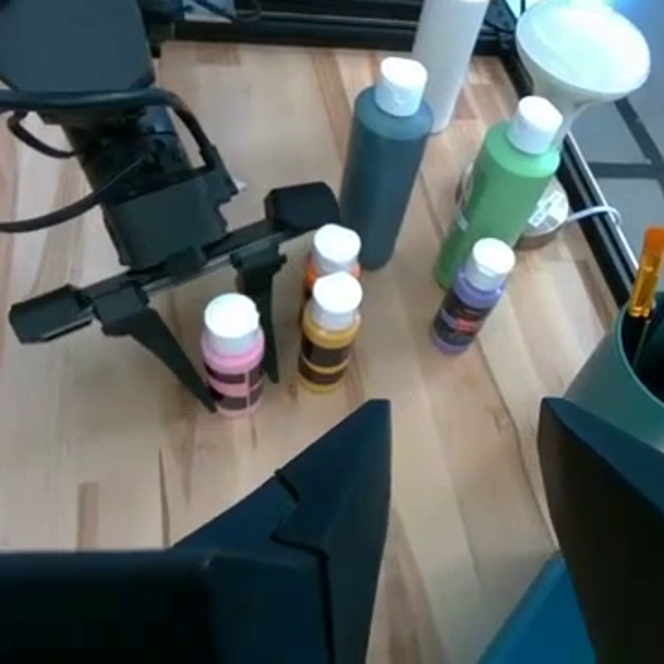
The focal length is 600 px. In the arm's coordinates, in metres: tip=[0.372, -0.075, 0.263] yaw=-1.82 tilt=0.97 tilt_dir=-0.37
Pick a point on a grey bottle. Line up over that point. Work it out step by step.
Grey bottle: at (393, 117)
Spot straight below the gripper: (350, 633)
Gap right in the image ≈ -0.006 m (as if seen from straight overhead; perspective puts the point's pixel right of the landing spot)
Gap up in the image ≈ 0.258 m
Image right, in the arm's axes = (cos(yaw), sin(yaw)) = (cos(-1.82), sin(-1.82)) = (-0.247, -0.969)
Image up, in the arm's axes = (-sin(yaw), cos(yaw)) = (0.969, -0.247)
Move = gap right · image right + gap up · image up = -0.006 · (-0.247, -0.969) + 0.258 · (0.969, -0.247) = (0.251, -0.058) m
Target = tip + move = (0.372, -0.075) + (0.251, -0.058) = (0.623, -0.133) m
Distance to move = √(0.251² + (-0.058)²) = 0.258 m
Already lined up (within 0.02 m)? 0.258 ≥ 0.02, so no
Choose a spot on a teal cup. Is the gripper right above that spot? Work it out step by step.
Teal cup: at (605, 390)
Spot straight below the gripper: (350, 633)
Gap right in the image ≈ 0.131 m
Gap up in the image ≈ 0.120 m
Image right, in the arm's axes = (cos(yaw), sin(yaw)) = (cos(-1.82), sin(-1.82)) = (-0.247, -0.969)
Image up, in the arm's axes = (-sin(yaw), cos(yaw)) = (0.969, -0.247)
Move = gap right · image right + gap up · image up = 0.131 · (-0.247, -0.969) + 0.120 · (0.969, -0.247) = (0.084, -0.157) m
Target = tip + move = (0.372, -0.075) + (0.084, -0.157) = (0.456, -0.232) m
Distance to move = √(0.084² + (-0.157)²) = 0.178 m
Lined up (within 0.02 m)? 0.178 ≥ 0.02, so no
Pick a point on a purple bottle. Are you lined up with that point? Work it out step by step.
Purple bottle: at (480, 284)
Spot straight below the gripper: (350, 633)
Gap right in the image ≈ 0.061 m
Gap up in the image ≈ 0.190 m
Image right, in the arm's axes = (cos(yaw), sin(yaw)) = (cos(-1.82), sin(-1.82)) = (-0.247, -0.969)
Image up, in the arm's axes = (-sin(yaw), cos(yaw)) = (0.969, -0.247)
Move = gap right · image right + gap up · image up = 0.061 · (-0.247, -0.969) + 0.190 · (0.969, -0.247) = (0.169, -0.106) m
Target = tip + move = (0.372, -0.075) + (0.169, -0.106) = (0.541, -0.181) m
Distance to move = √(0.169² + (-0.106)²) = 0.199 m
Lined up (within 0.02 m)? 0.199 ≥ 0.02, so no
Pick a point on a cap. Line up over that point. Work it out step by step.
Cap: at (401, 72)
Spot straight below the gripper: (350, 633)
Gap right in the image ≈ -0.005 m (as if seen from straight overhead; perspective puts the point's pixel right of the landing spot)
Gap up in the image ≈ 0.268 m
Image right, in the arm's axes = (cos(yaw), sin(yaw)) = (cos(-1.82), sin(-1.82)) = (-0.247, -0.969)
Image up, in the arm's axes = (-sin(yaw), cos(yaw)) = (0.969, -0.247)
Move = gap right · image right + gap up · image up = -0.005 · (-0.247, -0.969) + 0.268 · (0.969, -0.247) = (0.261, -0.061) m
Target = tip + move = (0.372, -0.075) + (0.261, -0.061) = (0.633, -0.136) m
Distance to move = √(0.261² + (-0.061)²) = 0.268 m
Already lined up (within 0.02 m)? 0.268 ≥ 0.02, so no
